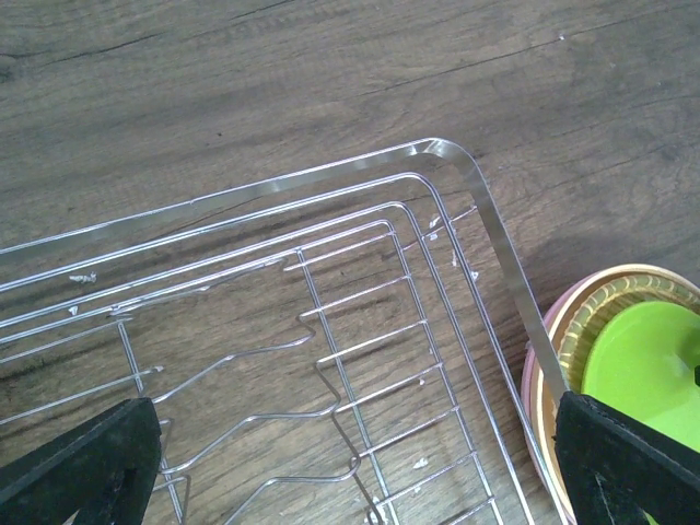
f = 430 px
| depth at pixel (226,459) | 26.1 centimeters |
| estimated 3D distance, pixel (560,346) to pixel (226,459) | 22.4 centimeters |
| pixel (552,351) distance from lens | 20.0 centimeters |
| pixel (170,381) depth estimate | 26.2 centimeters |
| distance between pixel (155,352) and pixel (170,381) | 2.0 centimeters |
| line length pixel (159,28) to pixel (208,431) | 27.7 centimeters |
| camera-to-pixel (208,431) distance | 26.2 centimeters |
